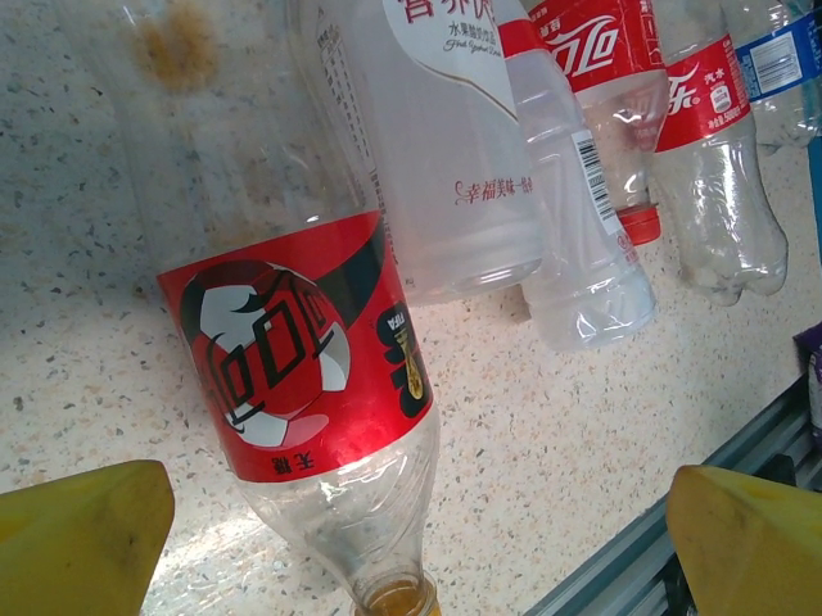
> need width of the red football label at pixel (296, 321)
roughly 0.062 meters
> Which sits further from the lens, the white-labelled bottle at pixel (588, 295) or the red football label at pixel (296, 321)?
the white-labelled bottle
